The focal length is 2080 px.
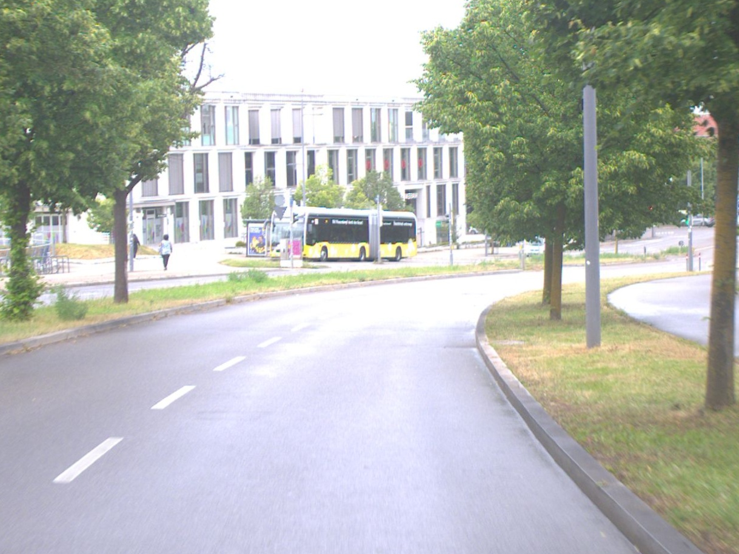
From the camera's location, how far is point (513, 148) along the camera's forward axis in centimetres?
3374

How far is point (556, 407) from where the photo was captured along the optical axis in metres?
17.9

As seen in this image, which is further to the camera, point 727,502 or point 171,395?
point 171,395

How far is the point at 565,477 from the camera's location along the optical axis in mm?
13563

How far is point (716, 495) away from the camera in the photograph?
1185 centimetres

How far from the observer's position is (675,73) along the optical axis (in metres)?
13.5

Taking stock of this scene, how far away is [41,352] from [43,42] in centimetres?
447

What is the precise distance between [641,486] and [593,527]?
1.25m

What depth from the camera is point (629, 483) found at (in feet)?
39.9

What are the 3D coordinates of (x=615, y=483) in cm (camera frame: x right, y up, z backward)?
(143, -120, -1215)

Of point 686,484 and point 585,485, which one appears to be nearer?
point 686,484

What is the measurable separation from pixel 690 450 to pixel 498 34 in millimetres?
20857

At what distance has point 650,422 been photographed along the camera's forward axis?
16.0 meters

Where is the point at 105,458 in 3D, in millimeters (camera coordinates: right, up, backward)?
(-1863, -1270, -14599)

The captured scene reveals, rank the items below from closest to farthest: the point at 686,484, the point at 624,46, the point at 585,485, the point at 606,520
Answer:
the point at 606,520, the point at 686,484, the point at 585,485, the point at 624,46

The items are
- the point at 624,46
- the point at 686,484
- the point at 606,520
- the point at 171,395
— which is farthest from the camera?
the point at 171,395

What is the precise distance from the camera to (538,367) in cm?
2351

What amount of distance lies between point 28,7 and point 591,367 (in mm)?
8428

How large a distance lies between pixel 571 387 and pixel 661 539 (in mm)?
10434

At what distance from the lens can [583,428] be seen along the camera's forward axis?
1582 cm

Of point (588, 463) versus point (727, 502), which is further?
point (588, 463)

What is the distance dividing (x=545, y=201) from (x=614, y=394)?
1502 cm

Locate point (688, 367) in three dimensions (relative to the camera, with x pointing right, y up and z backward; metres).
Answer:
(3.43, -0.97, -22.41)
